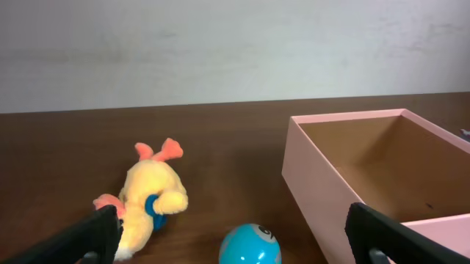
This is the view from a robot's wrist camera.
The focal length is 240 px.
The range from the camera to the blue ball seen at (250, 244) is 20.8 cm.
The range from the camera to the yellow plush duck seen at (150, 198) is 26.4 cm.
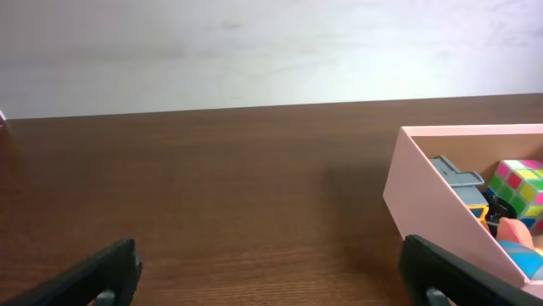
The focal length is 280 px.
The range from the camera to the box seen at (424, 195) is 25.7 cm.
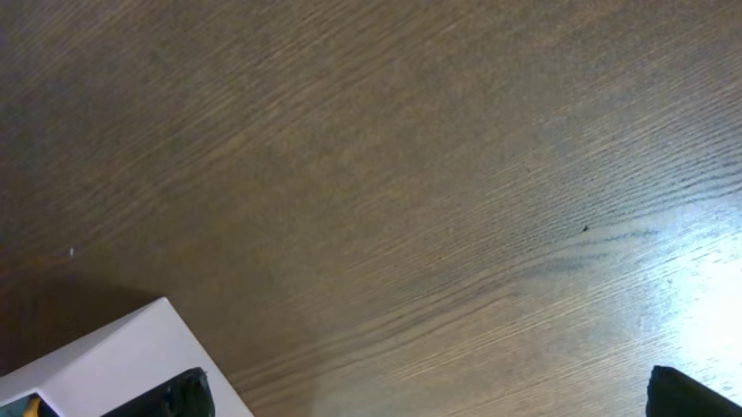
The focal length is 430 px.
The range from the camera to the container seen at (119, 356) is 26.3 cm.
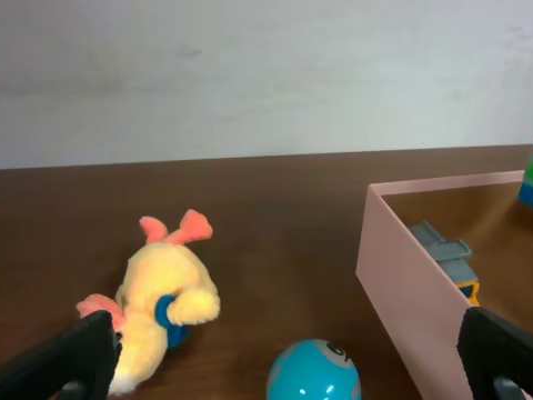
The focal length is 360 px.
The range from the camera to the duck seen at (167, 299) is 26.6 cm.
